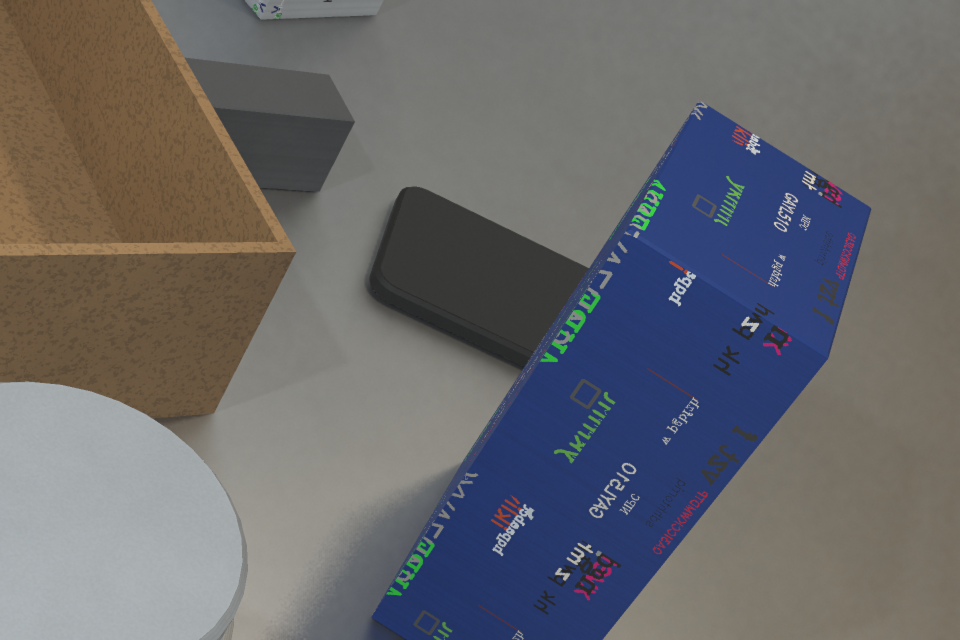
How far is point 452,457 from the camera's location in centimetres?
60.0

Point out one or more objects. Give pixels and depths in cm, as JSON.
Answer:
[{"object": "box", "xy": [639, 396], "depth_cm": 45.4}]

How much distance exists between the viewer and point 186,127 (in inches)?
22.06

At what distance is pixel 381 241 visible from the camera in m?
0.672

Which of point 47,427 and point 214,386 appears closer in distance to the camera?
point 47,427

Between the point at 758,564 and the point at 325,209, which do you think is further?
the point at 325,209

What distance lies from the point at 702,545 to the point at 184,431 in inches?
7.93

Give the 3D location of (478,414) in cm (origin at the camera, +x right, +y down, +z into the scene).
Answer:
(-0.1, 3.5, 62.4)

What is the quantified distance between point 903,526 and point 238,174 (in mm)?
326

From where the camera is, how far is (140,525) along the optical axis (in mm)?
353

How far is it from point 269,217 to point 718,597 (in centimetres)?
21.9

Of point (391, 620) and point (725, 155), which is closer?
point (725, 155)

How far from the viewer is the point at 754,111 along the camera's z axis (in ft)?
3.012

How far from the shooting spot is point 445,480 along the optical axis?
1.934 feet

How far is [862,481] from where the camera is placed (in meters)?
0.705

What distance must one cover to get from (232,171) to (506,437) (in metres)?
0.134

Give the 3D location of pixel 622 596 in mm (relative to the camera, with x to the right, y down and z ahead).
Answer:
(42, 81, 490)

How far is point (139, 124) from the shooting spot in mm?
586
